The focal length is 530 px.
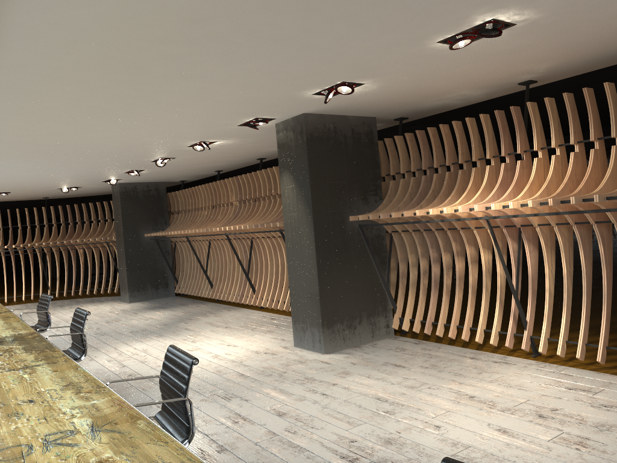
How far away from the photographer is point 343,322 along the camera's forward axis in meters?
6.31

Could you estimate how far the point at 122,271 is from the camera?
41.1 feet

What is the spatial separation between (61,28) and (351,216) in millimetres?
4023

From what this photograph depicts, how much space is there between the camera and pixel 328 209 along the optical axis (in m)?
6.26

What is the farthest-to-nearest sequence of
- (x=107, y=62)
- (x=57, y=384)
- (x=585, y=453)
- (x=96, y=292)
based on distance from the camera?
1. (x=96, y=292)
2. (x=107, y=62)
3. (x=585, y=453)
4. (x=57, y=384)

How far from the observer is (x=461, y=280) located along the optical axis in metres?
6.14

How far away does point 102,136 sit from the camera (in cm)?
652

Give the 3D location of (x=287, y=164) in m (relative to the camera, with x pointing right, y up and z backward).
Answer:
(-0.26, 0.70, -6.48)

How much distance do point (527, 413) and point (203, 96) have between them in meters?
3.80

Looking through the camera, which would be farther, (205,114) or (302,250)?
(302,250)

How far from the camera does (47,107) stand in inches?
193

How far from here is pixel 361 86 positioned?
5106 millimetres

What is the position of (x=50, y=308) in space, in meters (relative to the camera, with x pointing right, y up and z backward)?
(-6.06, -2.02, -12.57)

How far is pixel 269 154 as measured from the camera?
945 cm

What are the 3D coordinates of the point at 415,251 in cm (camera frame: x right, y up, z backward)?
(135, -37, -677)

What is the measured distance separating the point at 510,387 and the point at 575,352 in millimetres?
1352

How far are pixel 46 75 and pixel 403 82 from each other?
121 inches

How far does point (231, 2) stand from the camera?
2952mm

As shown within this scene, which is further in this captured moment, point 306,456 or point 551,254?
point 551,254

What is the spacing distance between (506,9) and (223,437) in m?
3.54

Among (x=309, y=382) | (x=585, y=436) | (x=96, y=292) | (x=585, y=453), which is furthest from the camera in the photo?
(x=96, y=292)

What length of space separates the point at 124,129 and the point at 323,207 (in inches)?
98.2

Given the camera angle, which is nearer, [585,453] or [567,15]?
[585,453]
